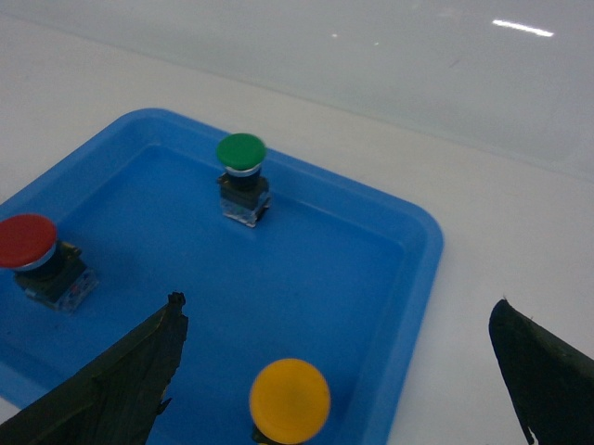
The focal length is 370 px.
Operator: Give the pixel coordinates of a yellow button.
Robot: (289, 400)
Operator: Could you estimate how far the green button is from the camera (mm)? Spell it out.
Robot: two hundred seventy-nine millimetres
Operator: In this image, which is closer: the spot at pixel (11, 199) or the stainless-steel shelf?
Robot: not in this picture
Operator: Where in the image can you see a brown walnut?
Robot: not found
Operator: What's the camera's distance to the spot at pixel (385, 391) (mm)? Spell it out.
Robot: two hundred twenty-eight millimetres
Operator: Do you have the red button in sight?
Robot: yes
